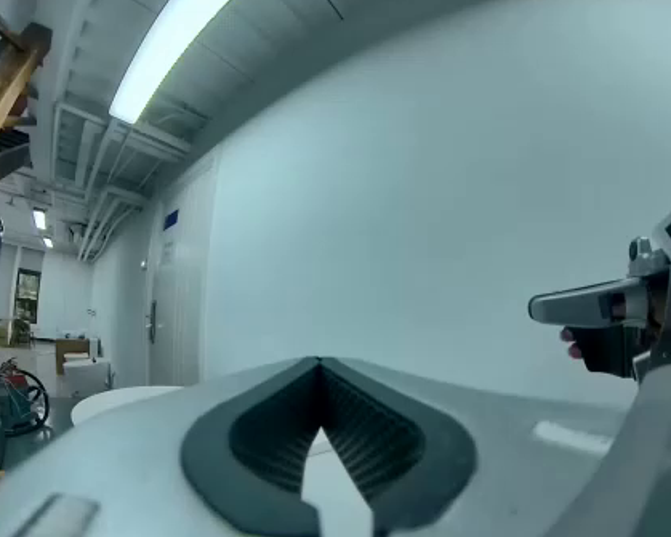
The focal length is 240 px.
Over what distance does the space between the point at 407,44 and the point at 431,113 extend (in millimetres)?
369

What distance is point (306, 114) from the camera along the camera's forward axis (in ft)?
2.966

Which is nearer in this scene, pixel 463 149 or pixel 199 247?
pixel 463 149

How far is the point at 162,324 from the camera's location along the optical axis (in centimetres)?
147.8

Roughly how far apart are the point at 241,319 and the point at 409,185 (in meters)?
0.826

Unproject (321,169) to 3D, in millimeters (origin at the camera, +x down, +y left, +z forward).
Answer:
(-360, 49, 830)

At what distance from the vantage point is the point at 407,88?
66.6cm

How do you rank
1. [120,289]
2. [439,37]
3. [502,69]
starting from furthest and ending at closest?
[120,289] > [439,37] > [502,69]

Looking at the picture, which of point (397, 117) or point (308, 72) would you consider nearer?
point (397, 117)

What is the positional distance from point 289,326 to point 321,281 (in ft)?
0.672

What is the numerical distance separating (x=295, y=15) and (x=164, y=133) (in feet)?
3.852

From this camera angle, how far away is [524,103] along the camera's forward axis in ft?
1.571

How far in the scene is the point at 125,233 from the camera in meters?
2.509

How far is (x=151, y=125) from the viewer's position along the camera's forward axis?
1204 mm

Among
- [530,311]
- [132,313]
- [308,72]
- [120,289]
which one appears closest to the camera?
[530,311]

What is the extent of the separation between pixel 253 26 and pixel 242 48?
16.0 centimetres

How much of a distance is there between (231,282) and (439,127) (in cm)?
101.1

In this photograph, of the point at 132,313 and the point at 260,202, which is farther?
the point at 132,313

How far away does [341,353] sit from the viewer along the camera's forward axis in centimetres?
71.5

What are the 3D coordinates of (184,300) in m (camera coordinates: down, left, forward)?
(0.211, 0.890, 1.296)

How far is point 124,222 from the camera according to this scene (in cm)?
262.2

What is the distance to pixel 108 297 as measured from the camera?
9.304 ft

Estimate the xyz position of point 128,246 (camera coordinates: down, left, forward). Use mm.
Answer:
(-204, 2441, 2297)
